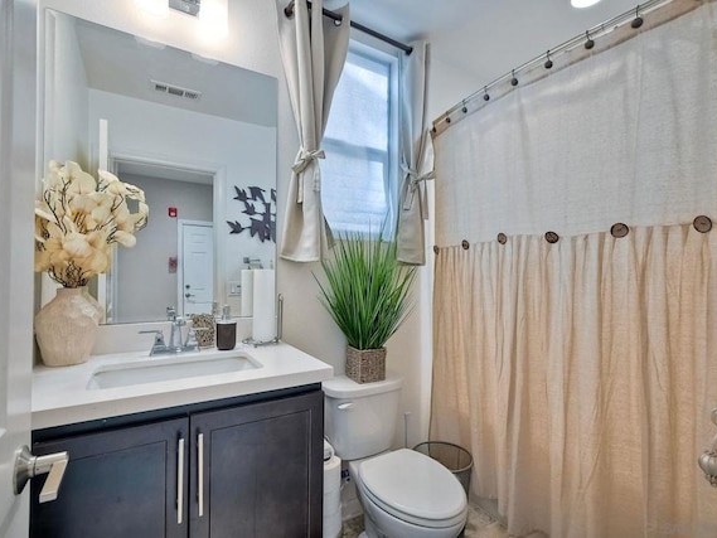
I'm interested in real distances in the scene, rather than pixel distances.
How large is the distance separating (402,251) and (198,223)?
3.25 feet

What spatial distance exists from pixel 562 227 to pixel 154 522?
62.5 inches

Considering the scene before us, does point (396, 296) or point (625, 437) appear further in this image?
point (396, 296)

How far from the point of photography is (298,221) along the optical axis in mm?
1630

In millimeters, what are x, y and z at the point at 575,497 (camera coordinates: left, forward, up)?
(-790, 1271, -829)

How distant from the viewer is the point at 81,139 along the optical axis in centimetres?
133

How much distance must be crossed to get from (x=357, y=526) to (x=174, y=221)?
1.64m

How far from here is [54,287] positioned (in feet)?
4.22

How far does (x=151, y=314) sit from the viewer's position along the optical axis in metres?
1.42

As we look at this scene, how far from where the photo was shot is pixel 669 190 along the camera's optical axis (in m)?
1.05

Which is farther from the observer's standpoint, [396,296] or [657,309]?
[396,296]

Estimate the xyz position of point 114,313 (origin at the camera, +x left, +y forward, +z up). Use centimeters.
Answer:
(92, 137, -17)

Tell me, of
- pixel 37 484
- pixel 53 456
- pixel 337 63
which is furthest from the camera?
pixel 337 63

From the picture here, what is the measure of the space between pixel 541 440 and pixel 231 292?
1.43m

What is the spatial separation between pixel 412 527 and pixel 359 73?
2052 mm

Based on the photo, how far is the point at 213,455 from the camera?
100 centimetres

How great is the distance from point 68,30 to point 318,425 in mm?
1656

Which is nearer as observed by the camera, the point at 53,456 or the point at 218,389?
the point at 53,456

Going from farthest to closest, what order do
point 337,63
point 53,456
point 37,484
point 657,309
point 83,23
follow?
point 337,63, point 83,23, point 657,309, point 37,484, point 53,456

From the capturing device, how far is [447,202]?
189 centimetres

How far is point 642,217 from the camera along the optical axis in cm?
111

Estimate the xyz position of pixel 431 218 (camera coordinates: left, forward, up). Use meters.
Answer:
(-0.44, 2.09, 0.30)

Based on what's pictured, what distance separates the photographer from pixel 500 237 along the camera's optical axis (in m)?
1.58
